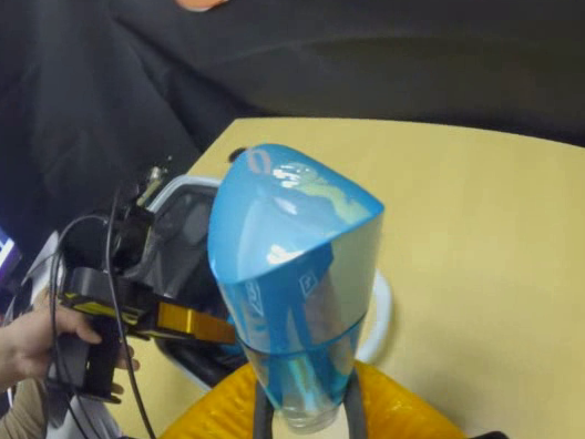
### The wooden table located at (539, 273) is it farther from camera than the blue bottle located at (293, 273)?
Yep

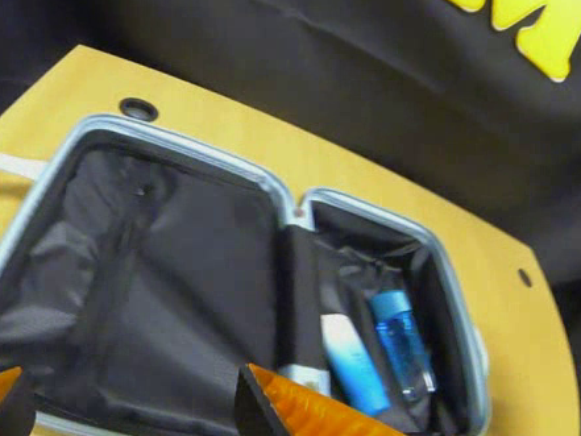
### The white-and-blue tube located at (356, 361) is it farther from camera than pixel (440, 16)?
Nope

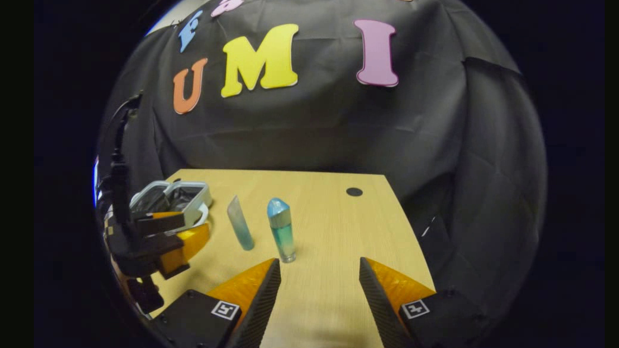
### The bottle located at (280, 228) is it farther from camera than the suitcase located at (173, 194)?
Nope

